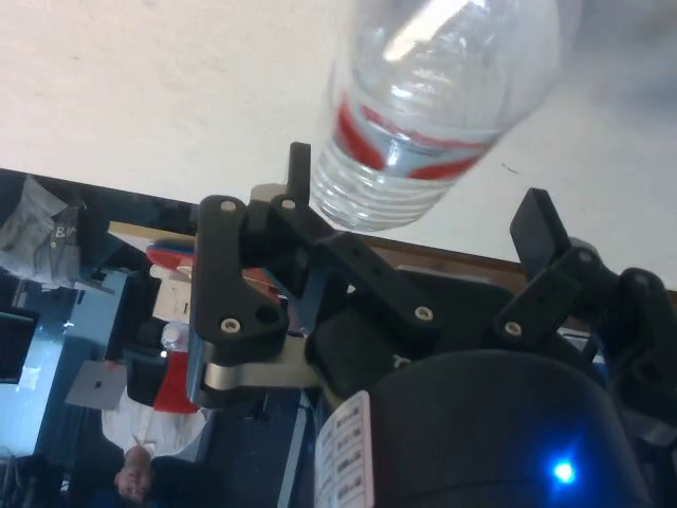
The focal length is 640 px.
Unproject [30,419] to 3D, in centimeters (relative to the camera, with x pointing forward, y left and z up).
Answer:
(480.5, 229.6, -114.1)

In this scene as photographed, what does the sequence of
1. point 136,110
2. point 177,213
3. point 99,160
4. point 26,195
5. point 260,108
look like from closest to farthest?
point 260,108, point 136,110, point 99,160, point 26,195, point 177,213

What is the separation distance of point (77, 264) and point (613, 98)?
203.2cm

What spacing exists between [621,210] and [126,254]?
8.379 ft

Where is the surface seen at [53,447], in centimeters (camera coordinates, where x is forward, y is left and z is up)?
(457.8, 202.3, -128.2)

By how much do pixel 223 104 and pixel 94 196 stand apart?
1.873 meters

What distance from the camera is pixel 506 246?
21.10 inches

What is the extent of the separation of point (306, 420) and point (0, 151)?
14.548 feet

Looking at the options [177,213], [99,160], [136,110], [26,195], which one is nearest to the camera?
[136,110]

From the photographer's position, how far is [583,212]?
0.419 m

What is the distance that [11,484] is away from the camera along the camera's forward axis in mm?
3968

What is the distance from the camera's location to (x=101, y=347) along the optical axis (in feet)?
16.199

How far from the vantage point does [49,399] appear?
4.734 metres

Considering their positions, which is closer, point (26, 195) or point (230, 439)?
point (26, 195)

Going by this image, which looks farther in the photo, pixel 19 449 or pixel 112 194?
pixel 19 449

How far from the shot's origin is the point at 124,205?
2.107 metres

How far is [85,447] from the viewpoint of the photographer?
454.2cm

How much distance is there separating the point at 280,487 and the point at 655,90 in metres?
4.869

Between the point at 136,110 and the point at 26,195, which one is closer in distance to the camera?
the point at 136,110

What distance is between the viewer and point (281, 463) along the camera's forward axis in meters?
4.794

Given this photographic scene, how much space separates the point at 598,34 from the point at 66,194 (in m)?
1.991

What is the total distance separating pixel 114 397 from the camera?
3.034 m

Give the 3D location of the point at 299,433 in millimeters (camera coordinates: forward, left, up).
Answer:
(4816, 302, -1255)
